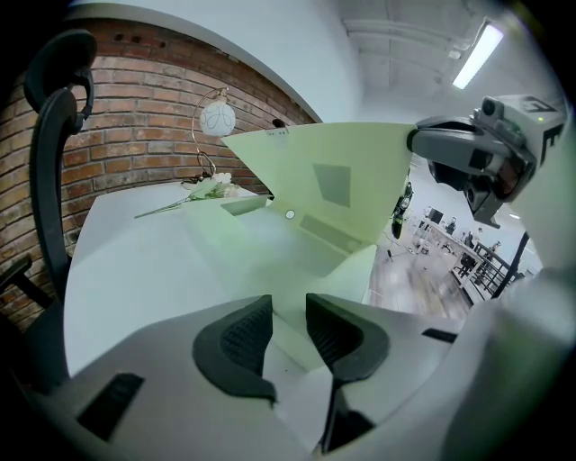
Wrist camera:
### Work out how far the spot at (282, 114) is from the camera's viewpoint. Tell me briefly.
0.871 m from the camera.

### How far does the spot at (376, 265) lie from the point of view of this shot? Tell me briefly.
1.737 m or so.

### Which of these two is further from the camera: the spot at (335, 121), the spot at (193, 257)? Answer in a sentence.
It's the spot at (335, 121).

### I need the actual distance from the spot at (335, 121) to the spot at (283, 112), not the on-screen one. Tell me briefly.
Around 0.907 m, point to point.

### which of the spot at (234, 211) and the spot at (283, 112) does the camera see from farther away
Answer in a sentence.
The more distant is the spot at (283, 112).

### From the camera's point of view, is the spot at (224, 203) more than 0.4 m away? Answer yes or no.
no

